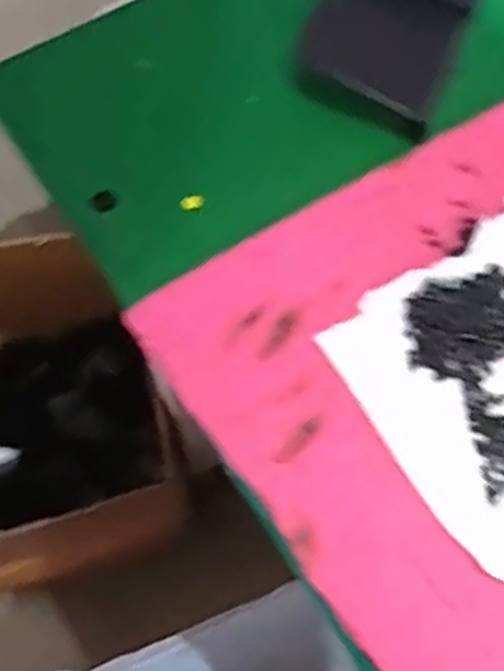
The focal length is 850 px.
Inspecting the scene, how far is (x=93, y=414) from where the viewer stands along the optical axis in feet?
3.743

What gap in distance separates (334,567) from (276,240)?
146 millimetres

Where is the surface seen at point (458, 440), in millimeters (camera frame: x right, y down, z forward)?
(84, 43, 339)

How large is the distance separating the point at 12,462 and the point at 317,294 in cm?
76.3

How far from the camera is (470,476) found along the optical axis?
1.092 feet

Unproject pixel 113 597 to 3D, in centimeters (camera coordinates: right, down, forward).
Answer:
(-17.4, 33.2, 106.3)

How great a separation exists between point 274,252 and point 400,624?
167mm

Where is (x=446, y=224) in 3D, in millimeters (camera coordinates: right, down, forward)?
(88, -50, 383)

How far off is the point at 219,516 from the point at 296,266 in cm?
71.6

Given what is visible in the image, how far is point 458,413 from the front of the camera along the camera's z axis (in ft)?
1.128

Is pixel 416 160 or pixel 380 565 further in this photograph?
pixel 416 160

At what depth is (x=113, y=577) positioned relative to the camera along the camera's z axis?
41.76 inches

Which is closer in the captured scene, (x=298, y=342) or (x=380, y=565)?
(x=380, y=565)

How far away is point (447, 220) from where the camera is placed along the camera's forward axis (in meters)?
0.384

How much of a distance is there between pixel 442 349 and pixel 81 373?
85.5 cm

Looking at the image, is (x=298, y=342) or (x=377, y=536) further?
(x=298, y=342)

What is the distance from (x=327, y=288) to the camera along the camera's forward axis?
373 millimetres

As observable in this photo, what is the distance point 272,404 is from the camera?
35.5 cm

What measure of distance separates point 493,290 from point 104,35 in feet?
0.780

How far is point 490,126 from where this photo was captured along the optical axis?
0.408 meters

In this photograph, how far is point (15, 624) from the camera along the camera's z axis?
107.7 centimetres
